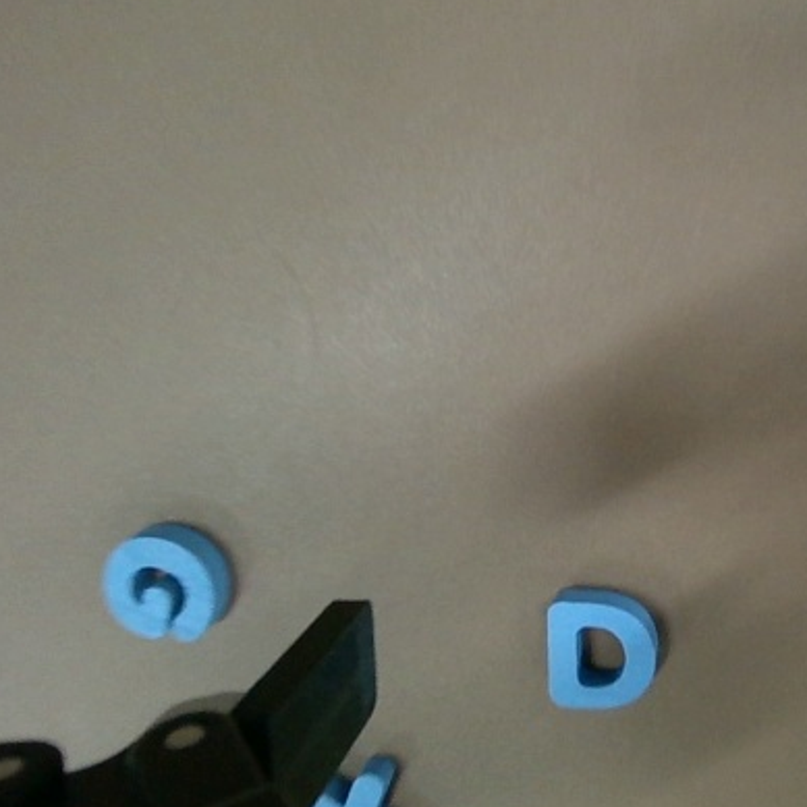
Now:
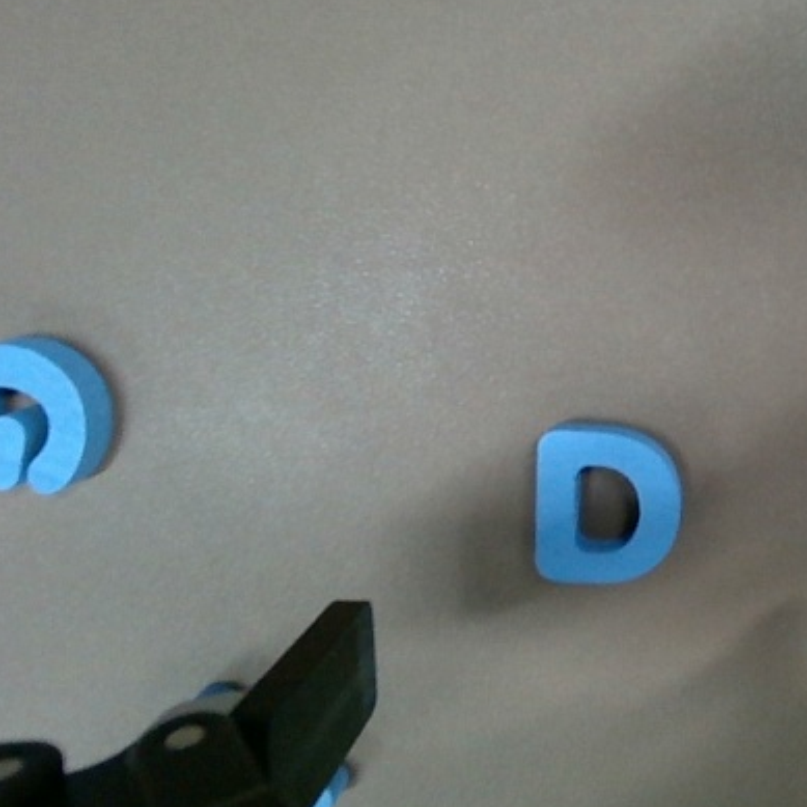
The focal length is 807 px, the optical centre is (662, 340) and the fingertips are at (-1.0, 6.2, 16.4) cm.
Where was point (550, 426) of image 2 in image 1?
[557, 592]
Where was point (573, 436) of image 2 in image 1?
[573, 605]
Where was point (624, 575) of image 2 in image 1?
[616, 704]
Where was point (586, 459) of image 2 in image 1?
[583, 621]
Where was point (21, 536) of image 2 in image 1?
[171, 673]
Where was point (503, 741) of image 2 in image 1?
out of view
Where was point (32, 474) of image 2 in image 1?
[175, 627]
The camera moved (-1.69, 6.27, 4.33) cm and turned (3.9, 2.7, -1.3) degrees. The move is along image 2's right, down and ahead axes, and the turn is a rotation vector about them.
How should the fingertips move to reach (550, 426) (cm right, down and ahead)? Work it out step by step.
Match in image 1: (557, 592)
Lens distortion: small
Corrected for the turn = (557, 592) rotated by (-3.9, -2.7, 1.3) degrees = (508, 653)
Parallax in y = 653 − 426 = 227 px
Pixels from centre = 653 − 340 = 313 px
Depth = (focal length × move down − pixels from centre × move ahead) / parallax = (807 × 6.27 − 313 × 4.33) / 227 = (5059.89 − 1355.29) / 227 = 3704.6 / 227 = 16.3 cm
Right of the camera = (x − centre x) × depth / focal length = (550 − 662) × 16.3 / 807 = -2.3 cm
Down from the camera = (y − centre y) × depth / focal length = (426 − 340) × 16.3 / 807 = 1.7 cm
From the fingertips = (right, down, depth) − fingertips = (-2.3, 1.7, 16.3) − (-1.0, 6.2, 16.4) = (-1.3, -4.5, -0.1) cm
If I closed now, would that point be between the fingertips? no
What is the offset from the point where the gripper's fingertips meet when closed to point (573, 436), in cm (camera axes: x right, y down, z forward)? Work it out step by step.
Match in image 1: (573, 605)
Lens distortion: small
Corrected for the turn = (573, 605) rotated by (-3.9, -2.7, 1.3) degrees = (525, 667)
Parallax in y = 667 − 436 = 231 px
Pixels from centre = 667 − 340 = 327 px
Depth = (focal length × move down − pixels from centre × move ahead) / parallax = (807 × 6.27 − 327 × 4.33) / 231 = (5059.89 − 1415.91) / 231 = 3643.98 / 231 = 15.8 cm
Right of the camera = (x − centre x) × depth / focal length = (573 − 662) × 15.8 / 807 = -1.7 cm
Down from the camera = (y − centre y) × depth / focal length = (436 − 340) × 15.8 / 807 = 1.9 cm
From the fingertips = (right, down, depth) − fingertips = (-1.7, 1.9, 15.8) − (-1.0, 6.2, 16.4) = (-0.7, -4.3, -0.6) cm
If I closed now, would that point be between the fingertips? no
